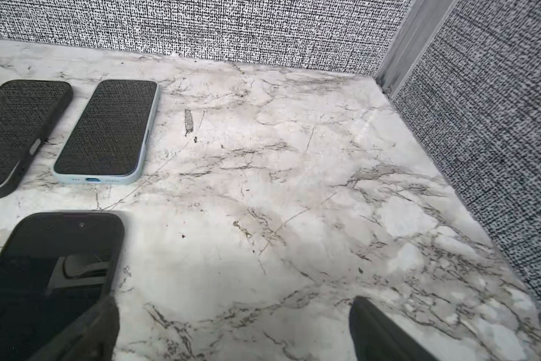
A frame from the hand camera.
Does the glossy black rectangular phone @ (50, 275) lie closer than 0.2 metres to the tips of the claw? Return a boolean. true
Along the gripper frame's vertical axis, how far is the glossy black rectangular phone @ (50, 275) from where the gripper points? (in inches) down by 1.6
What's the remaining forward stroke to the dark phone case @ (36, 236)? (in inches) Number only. 3.0
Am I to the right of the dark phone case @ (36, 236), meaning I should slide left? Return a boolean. true
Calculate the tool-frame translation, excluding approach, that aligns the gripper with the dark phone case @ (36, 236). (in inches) left by 5.7, down by 1.1
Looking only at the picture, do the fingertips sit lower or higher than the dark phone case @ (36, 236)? lower
